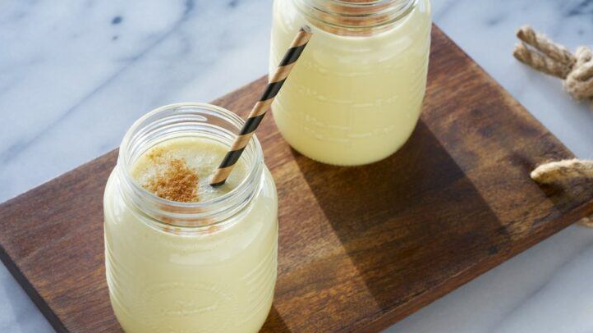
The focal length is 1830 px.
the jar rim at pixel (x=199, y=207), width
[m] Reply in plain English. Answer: 0.064 meters, roughly.
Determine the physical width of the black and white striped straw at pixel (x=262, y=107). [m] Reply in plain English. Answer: I'd estimate 0.006 meters.
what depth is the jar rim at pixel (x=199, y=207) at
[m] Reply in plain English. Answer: 0.824 meters or so.
